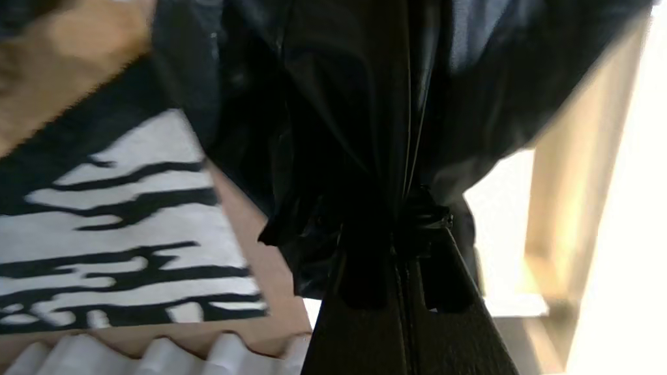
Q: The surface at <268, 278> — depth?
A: Approximately 882 mm.
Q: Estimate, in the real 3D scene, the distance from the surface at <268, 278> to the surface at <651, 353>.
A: Approximately 696 mm.
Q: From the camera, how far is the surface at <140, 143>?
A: Approximately 735 mm.
